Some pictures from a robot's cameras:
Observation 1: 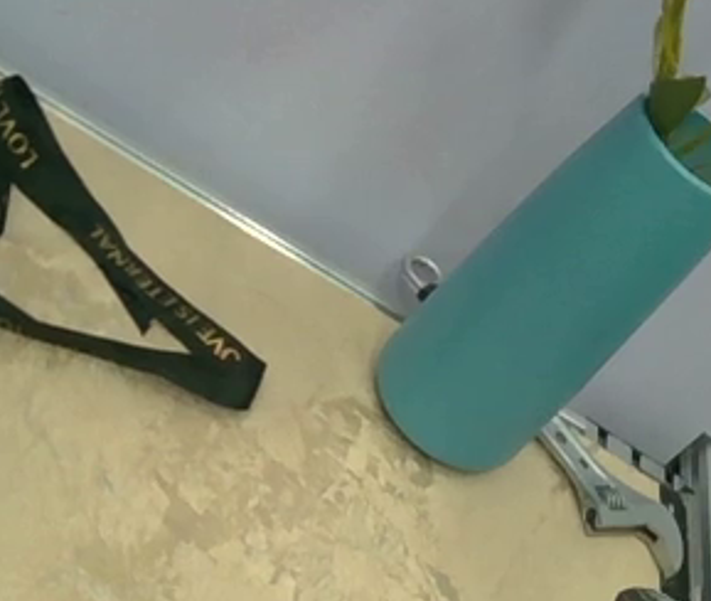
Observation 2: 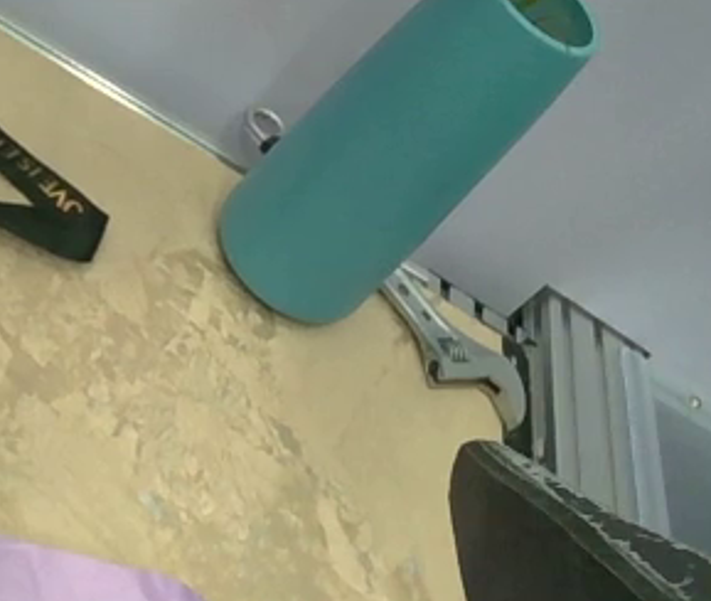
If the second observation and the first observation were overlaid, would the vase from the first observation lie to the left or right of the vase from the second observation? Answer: right
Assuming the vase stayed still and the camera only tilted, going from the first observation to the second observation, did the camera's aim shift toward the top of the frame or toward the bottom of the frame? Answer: toward the bottom of the frame
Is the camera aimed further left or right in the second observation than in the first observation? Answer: right
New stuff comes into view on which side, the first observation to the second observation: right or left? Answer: right
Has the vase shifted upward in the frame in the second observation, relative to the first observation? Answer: yes
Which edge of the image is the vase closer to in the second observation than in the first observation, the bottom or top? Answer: top
